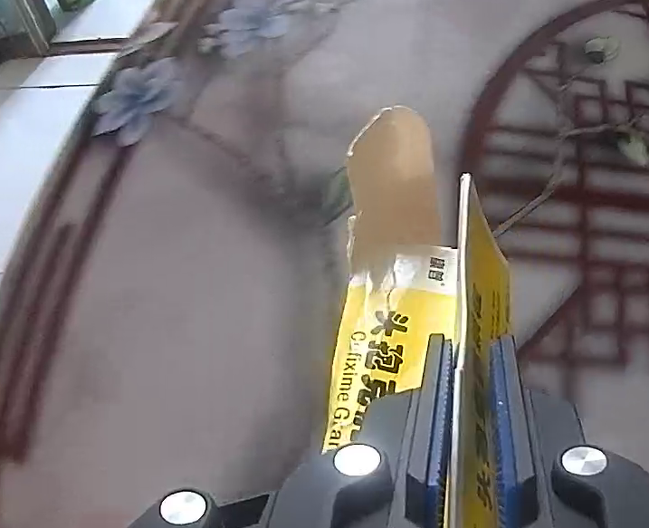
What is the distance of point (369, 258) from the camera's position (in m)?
0.154

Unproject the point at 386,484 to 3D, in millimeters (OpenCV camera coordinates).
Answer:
(8, 33, 79)

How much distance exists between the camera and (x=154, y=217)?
10.82 inches

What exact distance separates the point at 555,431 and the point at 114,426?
7.87 inches

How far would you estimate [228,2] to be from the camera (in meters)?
0.350

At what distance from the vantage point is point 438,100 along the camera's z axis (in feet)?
0.940

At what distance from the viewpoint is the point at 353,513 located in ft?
0.250

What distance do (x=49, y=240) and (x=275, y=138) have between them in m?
0.138

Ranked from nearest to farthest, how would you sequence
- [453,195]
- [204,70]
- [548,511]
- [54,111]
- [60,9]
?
[548,511] → [453,195] → [204,70] → [54,111] → [60,9]

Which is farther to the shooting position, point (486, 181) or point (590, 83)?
point (590, 83)

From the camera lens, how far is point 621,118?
26.8 centimetres

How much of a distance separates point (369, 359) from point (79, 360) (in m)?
0.172

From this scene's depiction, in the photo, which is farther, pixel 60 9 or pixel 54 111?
pixel 60 9

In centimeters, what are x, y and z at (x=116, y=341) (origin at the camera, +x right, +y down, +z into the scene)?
(-9.9, 3.7, 24.7)

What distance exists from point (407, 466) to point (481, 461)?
2.6cm

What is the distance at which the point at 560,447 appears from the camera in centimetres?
8.2

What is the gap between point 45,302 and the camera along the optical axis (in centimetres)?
26.1

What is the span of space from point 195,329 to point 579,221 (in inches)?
7.27

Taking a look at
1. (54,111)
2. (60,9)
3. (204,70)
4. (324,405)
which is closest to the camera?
(324,405)

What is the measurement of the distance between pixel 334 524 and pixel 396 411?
0.031 metres

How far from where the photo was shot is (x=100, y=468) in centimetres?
22.1

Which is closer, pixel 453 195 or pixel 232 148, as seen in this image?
pixel 453 195

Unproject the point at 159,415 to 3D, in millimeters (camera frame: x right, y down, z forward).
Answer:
(-74, 65, 229)
